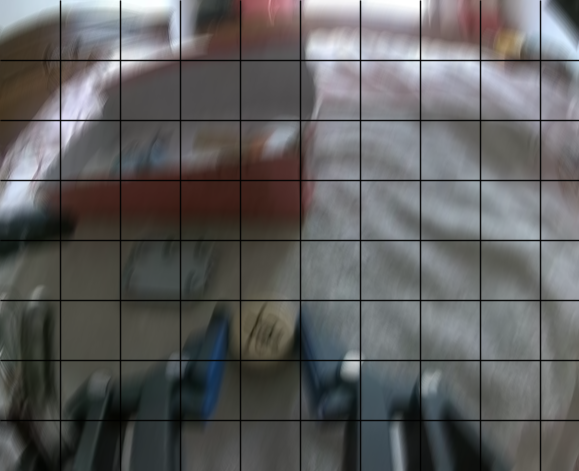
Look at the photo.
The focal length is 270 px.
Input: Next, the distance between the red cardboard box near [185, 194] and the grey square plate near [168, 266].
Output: 47 mm.
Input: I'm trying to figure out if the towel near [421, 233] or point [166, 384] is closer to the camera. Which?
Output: Point [166, 384].
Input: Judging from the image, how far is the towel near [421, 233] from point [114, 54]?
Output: 1637 mm.
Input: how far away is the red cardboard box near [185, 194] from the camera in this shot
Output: 159 mm.
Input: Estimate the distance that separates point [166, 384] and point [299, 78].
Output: 273 mm.
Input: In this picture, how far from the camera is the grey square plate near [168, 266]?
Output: 152 mm.
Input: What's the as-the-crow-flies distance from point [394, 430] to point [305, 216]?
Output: 133 mm.
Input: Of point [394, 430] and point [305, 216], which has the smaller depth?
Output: Point [394, 430].
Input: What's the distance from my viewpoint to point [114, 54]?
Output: 953 mm.
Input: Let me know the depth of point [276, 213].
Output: 166 mm.
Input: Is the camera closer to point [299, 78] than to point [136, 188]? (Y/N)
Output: N.
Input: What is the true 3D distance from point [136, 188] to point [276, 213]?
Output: 98 mm.
